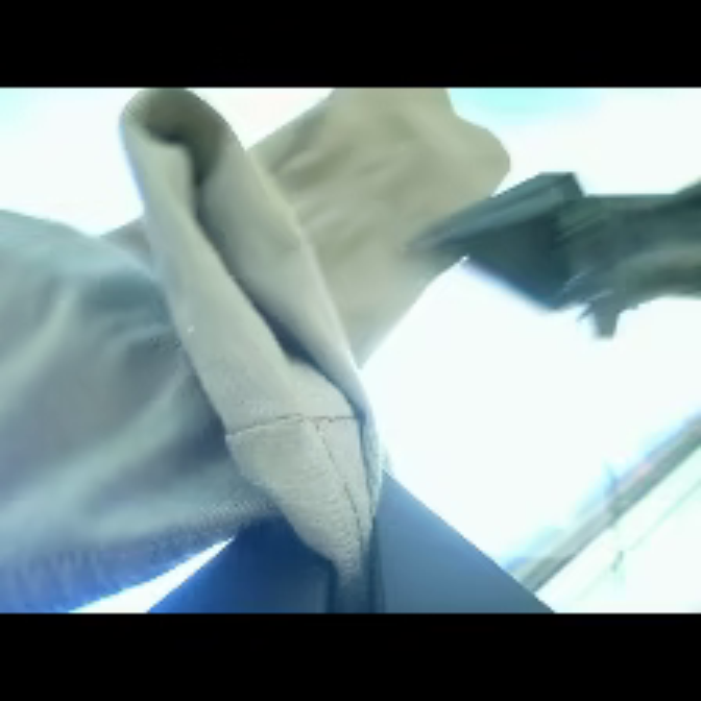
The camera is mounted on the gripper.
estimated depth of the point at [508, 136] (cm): 63.7
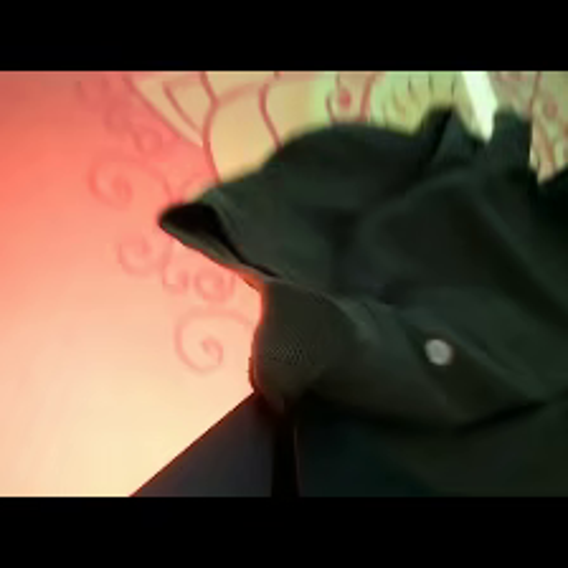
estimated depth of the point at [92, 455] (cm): 33.8
